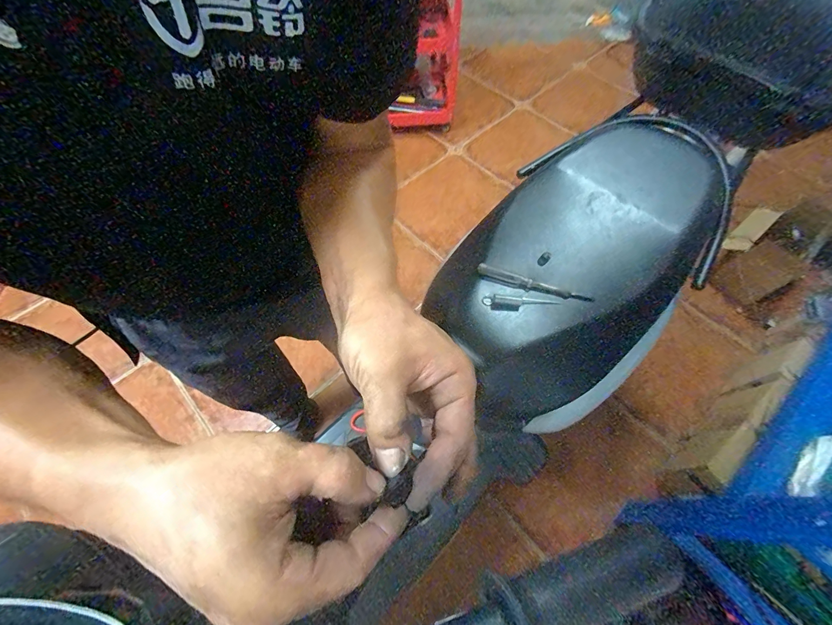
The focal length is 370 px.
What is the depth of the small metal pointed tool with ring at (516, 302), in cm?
54.2
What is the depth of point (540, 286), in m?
0.545
